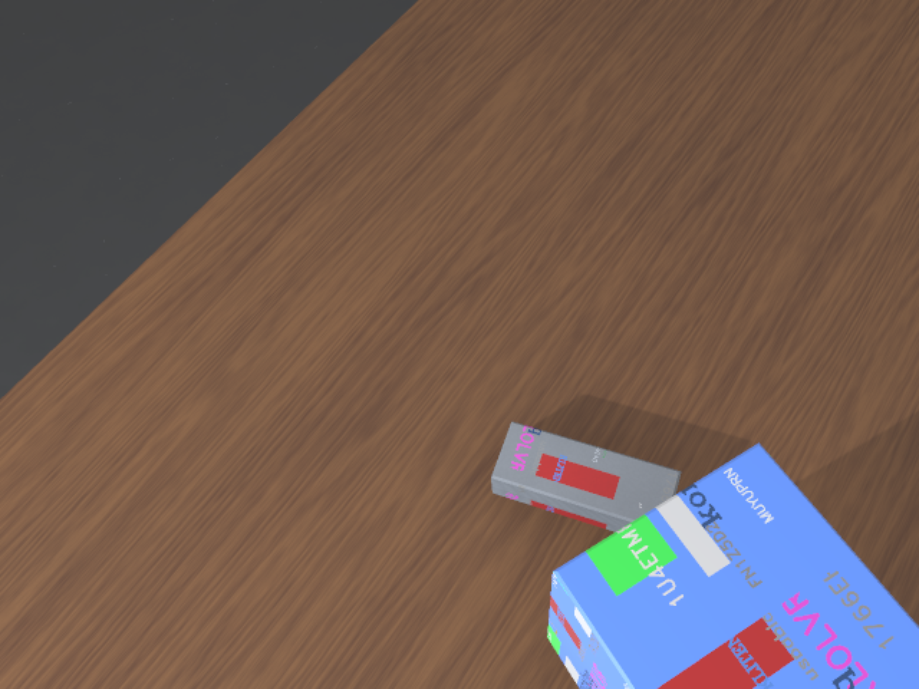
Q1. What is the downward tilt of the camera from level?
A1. Approximately 59 deg.

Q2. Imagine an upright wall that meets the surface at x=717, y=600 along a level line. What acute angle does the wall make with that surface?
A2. Approximately 90 deg.

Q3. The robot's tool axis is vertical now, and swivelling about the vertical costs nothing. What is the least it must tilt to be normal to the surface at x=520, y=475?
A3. Approximately 1 deg.

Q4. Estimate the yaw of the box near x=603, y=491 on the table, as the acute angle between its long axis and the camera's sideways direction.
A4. Approximately 20 deg.

